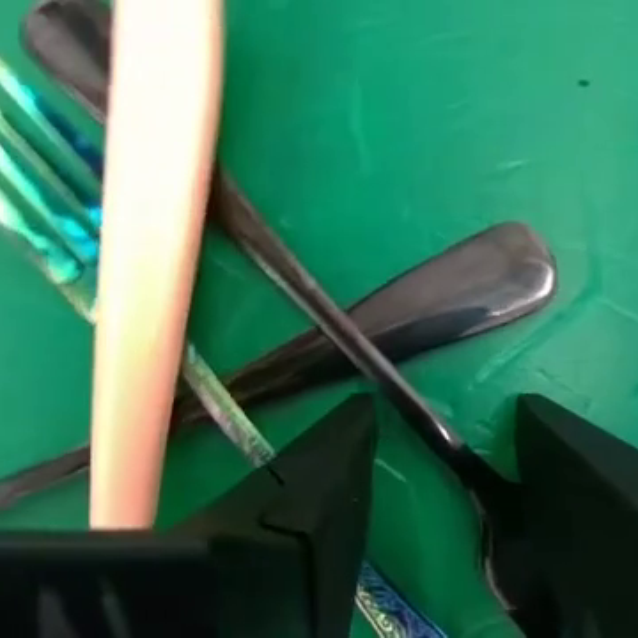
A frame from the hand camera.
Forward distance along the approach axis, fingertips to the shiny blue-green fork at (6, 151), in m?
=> 0.010 meters
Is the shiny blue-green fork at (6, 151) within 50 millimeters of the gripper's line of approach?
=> no
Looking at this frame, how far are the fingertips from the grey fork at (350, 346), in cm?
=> 2.5 centimeters
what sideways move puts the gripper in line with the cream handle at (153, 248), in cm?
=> left: 4.5 centimeters
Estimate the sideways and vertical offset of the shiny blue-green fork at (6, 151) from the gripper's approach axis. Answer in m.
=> left: 0.079 meters, then up: 0.048 meters
